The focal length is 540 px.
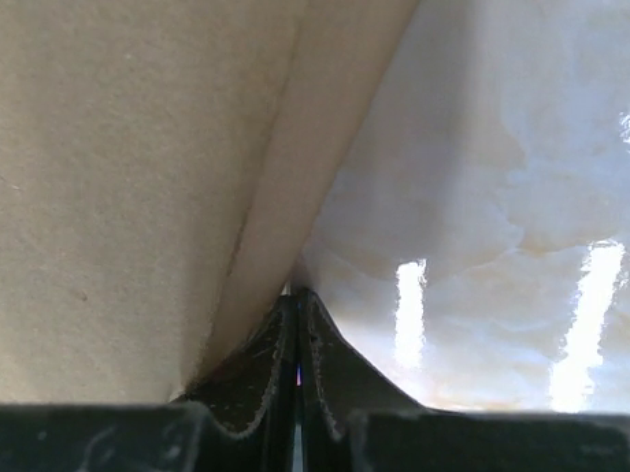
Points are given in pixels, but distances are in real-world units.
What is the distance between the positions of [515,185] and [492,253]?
1.9cm

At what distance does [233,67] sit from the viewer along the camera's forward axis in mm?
71

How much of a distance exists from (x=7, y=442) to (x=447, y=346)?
0.418 feet

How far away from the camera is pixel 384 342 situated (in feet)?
0.498

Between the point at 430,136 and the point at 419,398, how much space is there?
0.088m

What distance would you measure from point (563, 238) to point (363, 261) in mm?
46

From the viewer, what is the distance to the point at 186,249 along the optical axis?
9.1 centimetres

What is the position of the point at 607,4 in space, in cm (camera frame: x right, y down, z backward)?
(4.8, -3.8, -8.7)

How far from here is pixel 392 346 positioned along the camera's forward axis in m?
0.152

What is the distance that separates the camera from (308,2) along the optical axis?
65 mm

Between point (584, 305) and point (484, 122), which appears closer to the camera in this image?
point (484, 122)

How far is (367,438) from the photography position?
3.3cm

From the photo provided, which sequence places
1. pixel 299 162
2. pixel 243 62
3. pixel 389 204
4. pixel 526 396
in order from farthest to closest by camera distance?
pixel 526 396 → pixel 389 204 → pixel 299 162 → pixel 243 62

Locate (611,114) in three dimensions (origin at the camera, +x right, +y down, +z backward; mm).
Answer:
(54, -22, -97)

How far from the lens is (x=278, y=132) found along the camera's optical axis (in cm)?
7.8

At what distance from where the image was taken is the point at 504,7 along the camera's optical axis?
0.091 meters

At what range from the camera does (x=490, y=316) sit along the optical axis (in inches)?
5.32

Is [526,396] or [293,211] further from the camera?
[526,396]

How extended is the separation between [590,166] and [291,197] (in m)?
0.059

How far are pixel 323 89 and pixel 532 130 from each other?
0.045m

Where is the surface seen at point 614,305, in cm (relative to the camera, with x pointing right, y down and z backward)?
(6.9, 1.6, -12.3)

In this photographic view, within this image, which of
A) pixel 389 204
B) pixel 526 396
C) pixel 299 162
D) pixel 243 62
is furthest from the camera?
pixel 526 396

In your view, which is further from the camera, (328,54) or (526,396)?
(526,396)
